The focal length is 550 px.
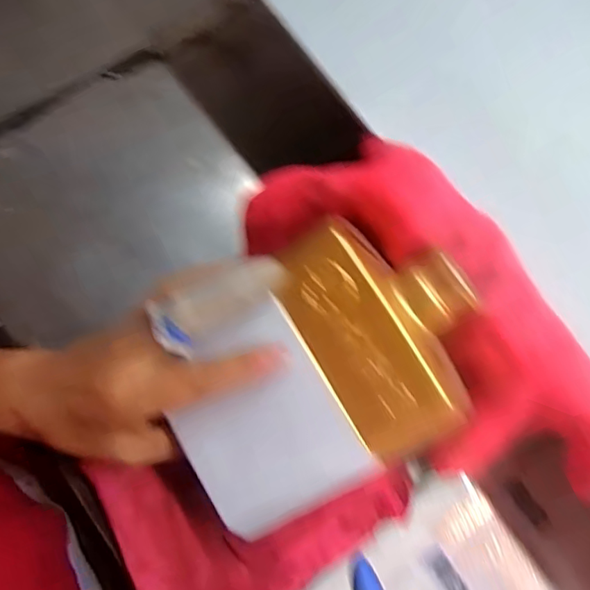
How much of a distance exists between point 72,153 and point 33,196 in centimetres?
4.6

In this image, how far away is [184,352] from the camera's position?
0.264 m

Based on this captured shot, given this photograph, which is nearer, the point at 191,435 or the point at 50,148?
the point at 191,435

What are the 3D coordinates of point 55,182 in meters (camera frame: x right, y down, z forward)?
(-0.189, -0.088, 0.430)

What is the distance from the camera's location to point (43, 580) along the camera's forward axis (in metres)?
0.308

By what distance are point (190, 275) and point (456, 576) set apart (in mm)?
269

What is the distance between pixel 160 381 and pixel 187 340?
0.024 meters

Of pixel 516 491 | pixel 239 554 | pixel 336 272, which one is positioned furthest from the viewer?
pixel 516 491

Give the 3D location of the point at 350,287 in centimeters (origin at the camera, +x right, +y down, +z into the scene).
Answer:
(2.6, -0.3, 25.2)

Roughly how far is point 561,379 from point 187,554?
0.222 meters

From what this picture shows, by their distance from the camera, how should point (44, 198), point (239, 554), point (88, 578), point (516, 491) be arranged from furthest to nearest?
point (44, 198) → point (516, 491) → point (88, 578) → point (239, 554)

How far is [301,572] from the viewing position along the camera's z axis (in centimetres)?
32.0

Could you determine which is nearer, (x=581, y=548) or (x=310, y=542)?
(x=310, y=542)

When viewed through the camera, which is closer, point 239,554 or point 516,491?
point 239,554

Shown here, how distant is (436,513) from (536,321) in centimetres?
17.0

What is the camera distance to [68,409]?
0.276 metres

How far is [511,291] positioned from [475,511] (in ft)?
0.605

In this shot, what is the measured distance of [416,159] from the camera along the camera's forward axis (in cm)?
27.8

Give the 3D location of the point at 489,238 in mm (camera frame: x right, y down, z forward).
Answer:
(96, -28, 270)

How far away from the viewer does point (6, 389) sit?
0.985 feet

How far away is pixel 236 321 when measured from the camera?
266 mm

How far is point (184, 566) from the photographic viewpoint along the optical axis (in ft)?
1.010

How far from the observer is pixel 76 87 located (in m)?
0.452
